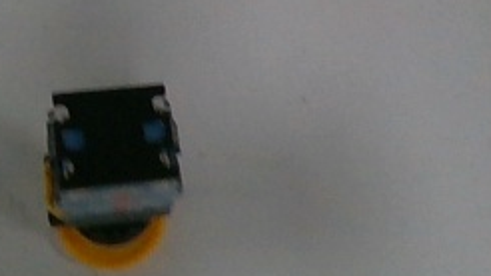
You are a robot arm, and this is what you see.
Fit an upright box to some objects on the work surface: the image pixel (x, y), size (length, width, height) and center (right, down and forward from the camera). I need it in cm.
- black cube with orange wheel: [112, 173], [3.7, 3.1, 7.5], [-4.3, 1.6, 25.1] cm

